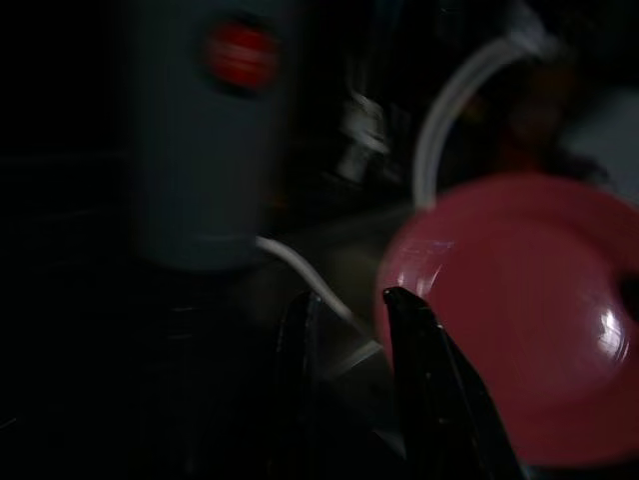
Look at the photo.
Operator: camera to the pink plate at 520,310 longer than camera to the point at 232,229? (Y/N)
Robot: N
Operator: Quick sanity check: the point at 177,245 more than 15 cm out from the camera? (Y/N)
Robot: Y
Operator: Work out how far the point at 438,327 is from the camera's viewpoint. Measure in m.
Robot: Approximately 0.085 m
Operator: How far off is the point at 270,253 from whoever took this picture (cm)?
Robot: Approximately 39.7 cm
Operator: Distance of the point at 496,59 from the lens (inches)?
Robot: Approximately 17.5 in
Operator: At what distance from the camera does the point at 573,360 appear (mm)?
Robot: Approximately 236 mm
